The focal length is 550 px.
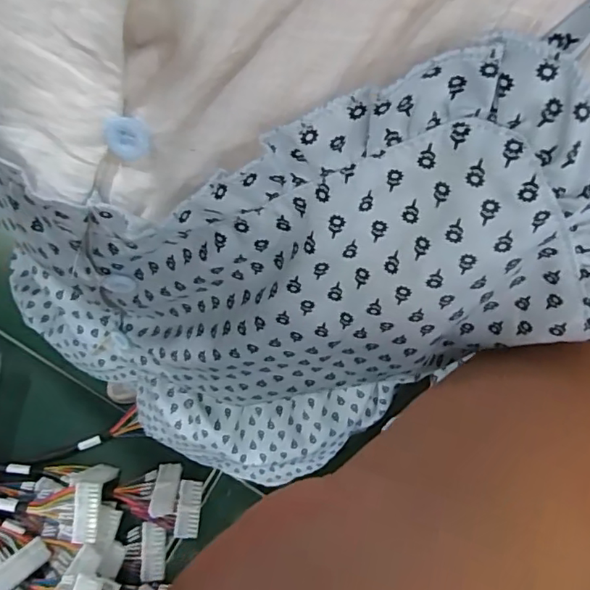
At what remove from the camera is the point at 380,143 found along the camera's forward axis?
0.143 metres

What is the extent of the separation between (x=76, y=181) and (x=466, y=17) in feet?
0.379

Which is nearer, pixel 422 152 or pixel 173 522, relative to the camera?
pixel 422 152

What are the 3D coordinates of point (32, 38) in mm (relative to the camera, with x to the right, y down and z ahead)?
(-71, -70, 149)

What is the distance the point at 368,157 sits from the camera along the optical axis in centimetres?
14.6

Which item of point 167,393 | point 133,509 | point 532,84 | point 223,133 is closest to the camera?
point 532,84

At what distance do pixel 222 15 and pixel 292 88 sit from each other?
0.079 ft

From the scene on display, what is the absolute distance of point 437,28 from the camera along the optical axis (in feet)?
0.416

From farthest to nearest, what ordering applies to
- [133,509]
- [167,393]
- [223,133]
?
[133,509] → [167,393] → [223,133]

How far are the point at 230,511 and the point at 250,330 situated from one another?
1.308 feet

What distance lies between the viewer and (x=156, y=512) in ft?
1.659

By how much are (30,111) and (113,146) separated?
2.7cm

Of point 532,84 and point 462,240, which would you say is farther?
point 462,240

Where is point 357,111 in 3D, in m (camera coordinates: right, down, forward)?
(0.015, -0.045, 0.135)

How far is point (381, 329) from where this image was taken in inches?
7.01

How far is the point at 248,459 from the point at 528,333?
21.8cm

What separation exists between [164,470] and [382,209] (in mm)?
452

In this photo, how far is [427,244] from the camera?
154 mm

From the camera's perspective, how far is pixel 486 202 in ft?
0.467

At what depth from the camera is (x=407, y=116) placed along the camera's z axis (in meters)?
0.137

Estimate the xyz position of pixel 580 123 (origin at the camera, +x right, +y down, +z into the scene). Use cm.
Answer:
(6.4, -3.9, 12.4)

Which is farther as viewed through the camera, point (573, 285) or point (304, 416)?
point (304, 416)

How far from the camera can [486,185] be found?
5.51 inches
